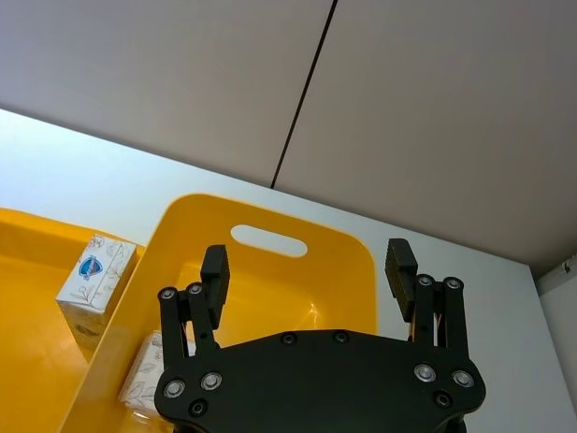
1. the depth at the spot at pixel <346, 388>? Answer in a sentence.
The spot at pixel <346, 388> sits about 10.5 centimeters away.
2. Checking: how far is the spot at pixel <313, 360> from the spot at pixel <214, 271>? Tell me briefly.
Approximately 6.7 centimeters.
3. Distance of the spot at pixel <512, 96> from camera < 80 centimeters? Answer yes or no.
yes
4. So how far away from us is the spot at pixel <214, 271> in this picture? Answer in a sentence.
It's 16.2 centimeters away.
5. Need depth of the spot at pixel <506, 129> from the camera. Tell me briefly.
Maybe 41.4 centimeters.
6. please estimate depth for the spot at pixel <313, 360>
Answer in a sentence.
That's 11.4 centimeters.
